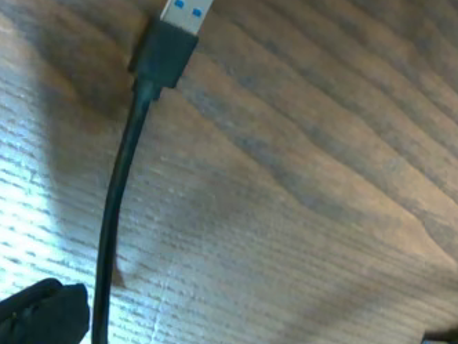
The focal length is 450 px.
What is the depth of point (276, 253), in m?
0.16
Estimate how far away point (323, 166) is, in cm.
16.1
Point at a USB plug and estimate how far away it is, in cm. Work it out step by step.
Location: (168, 43)
Endpoints: (149, 26), (193, 50)
Size in pixels = sqrt((193 - 149)^2 + (50 - 26)^2) = 50 px
Real size ≈ 1.4 cm
Depth = focal length * real size / size in pixels = 450 * 1.4 / 50 = 12.6 cm
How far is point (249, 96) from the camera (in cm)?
14.7
